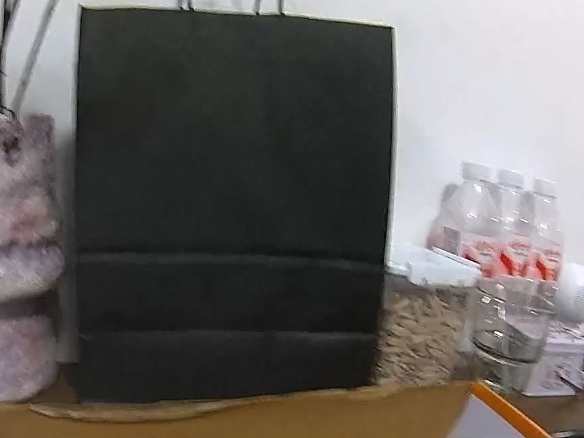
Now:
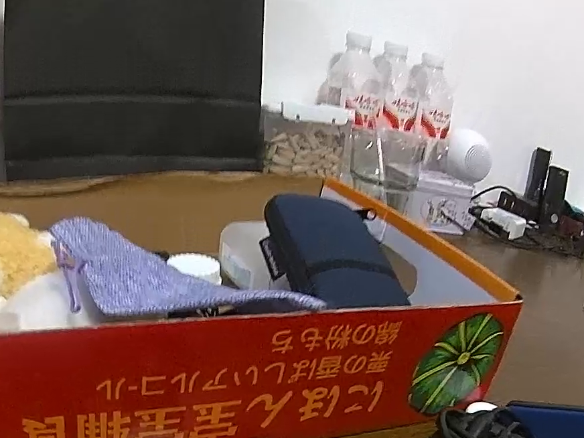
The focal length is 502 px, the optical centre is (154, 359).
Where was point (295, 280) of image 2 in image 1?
out of view
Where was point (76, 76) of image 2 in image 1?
[165, 228]
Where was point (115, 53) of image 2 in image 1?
[215, 199]
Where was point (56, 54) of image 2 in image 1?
[141, 198]
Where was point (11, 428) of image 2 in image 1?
out of view
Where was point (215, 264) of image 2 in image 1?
out of view
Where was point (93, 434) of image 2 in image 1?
out of view
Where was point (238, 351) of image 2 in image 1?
out of view
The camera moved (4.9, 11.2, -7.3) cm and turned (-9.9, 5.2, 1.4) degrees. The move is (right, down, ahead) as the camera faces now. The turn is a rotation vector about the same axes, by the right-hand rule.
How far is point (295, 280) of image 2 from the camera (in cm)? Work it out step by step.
Same point in image 1: out of view, so can't triangulate
Depth by eye: about 25.8 cm
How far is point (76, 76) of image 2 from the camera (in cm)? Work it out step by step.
Same point in image 1: (165, 228)
Lens distortion: too large to triangulate
Depth by eye: about 43.0 cm
